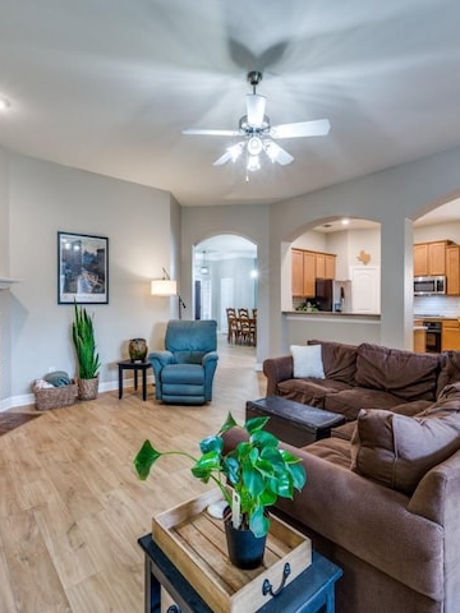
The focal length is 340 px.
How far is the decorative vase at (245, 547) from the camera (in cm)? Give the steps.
Endpoints: (245, 525), (245, 570)
Actual span ≈ 12.2 cm
Span in pixels = 570 - 525 = 45 px
Distance = focal length · actual span / span in pixels = 340 · 12.2 / 45 = 92.2 cm
